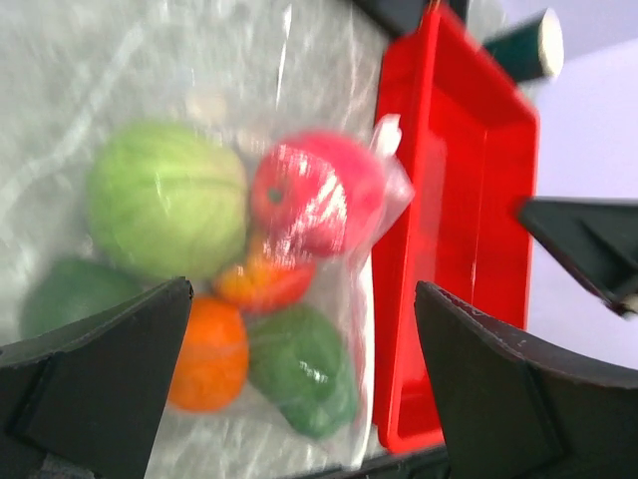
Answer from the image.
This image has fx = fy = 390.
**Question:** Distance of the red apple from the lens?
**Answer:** 20.9 cm.

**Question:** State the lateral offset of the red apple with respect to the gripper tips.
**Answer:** 0.6 cm to the right.

